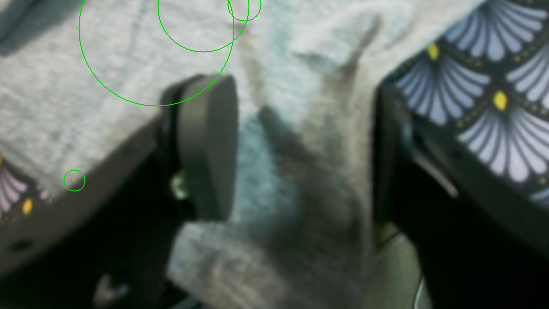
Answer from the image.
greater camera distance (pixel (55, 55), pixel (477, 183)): Pixel (55, 55)
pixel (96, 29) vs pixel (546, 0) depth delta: 39 millimeters
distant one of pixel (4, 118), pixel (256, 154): Pixel (4, 118)
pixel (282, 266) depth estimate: 108 millimeters
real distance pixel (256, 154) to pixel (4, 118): 106 millimeters
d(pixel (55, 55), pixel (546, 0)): 183 millimeters
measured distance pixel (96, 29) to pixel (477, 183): 146 millimeters
